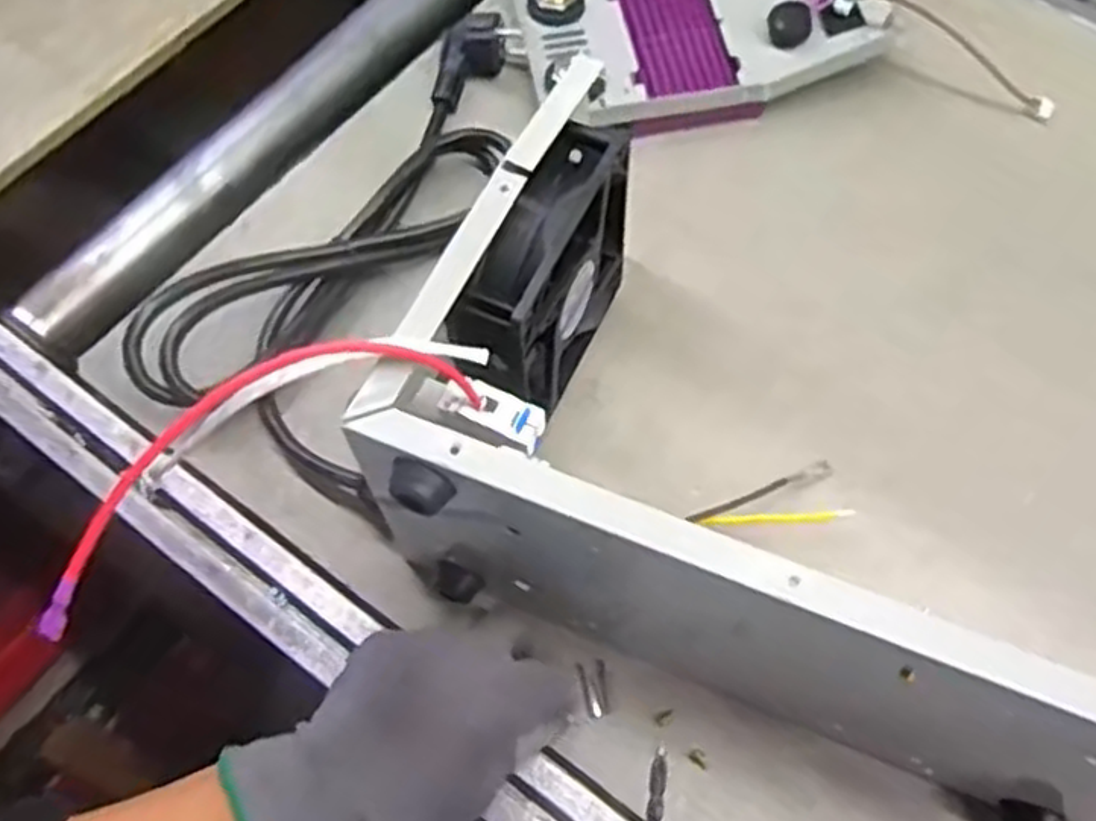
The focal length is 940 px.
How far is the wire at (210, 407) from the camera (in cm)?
35.8
